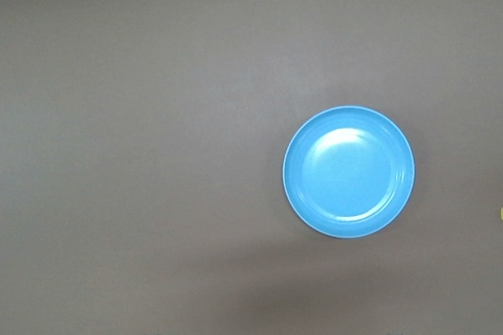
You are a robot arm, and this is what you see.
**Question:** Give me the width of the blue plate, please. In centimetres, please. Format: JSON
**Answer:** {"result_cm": 19.6}

